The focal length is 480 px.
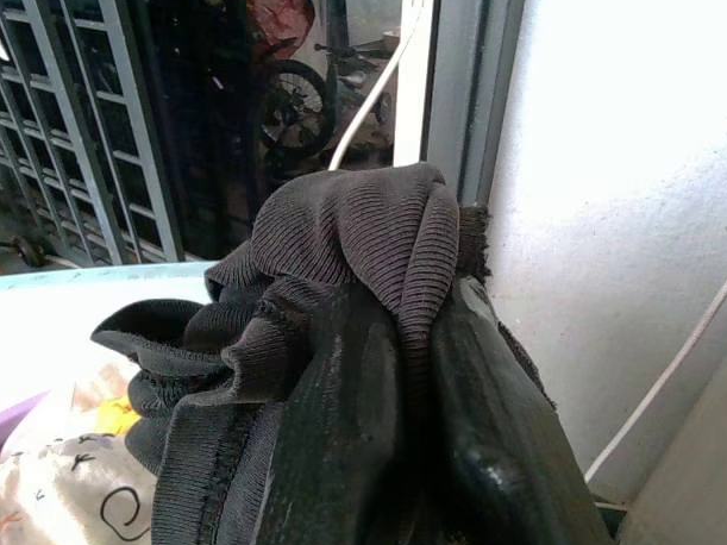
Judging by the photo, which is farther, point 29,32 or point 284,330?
point 29,32

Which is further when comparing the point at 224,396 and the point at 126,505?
the point at 126,505

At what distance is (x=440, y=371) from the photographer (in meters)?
0.065

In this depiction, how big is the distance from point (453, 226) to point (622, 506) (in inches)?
35.17

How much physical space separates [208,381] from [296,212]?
0.145 ft

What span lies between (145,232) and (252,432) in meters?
1.147

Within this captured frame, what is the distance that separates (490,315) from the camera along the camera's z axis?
7.7 cm

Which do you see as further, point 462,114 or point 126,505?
point 462,114

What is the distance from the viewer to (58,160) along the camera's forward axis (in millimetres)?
1117

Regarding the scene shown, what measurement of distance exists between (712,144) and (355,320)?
2.012ft

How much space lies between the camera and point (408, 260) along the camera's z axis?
84 mm

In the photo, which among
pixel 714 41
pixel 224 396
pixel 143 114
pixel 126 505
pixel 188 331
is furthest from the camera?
pixel 143 114

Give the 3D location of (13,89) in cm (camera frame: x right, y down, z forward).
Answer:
(-79.5, -41.5, 108.8)

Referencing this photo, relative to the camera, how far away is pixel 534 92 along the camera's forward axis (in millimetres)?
585

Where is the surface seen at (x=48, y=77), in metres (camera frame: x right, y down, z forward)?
(-0.667, -0.412, 1.012)

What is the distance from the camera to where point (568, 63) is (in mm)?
554

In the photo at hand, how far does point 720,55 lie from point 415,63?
36.0cm

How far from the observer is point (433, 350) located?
0.070m

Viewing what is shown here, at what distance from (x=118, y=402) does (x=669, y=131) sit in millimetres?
604

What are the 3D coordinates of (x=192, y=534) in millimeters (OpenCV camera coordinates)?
(-36, 56, 102)

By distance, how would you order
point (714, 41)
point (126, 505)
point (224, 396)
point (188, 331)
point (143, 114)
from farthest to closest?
point (143, 114) > point (714, 41) > point (126, 505) > point (188, 331) > point (224, 396)

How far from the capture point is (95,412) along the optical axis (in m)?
0.301

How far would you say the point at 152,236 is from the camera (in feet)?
3.678
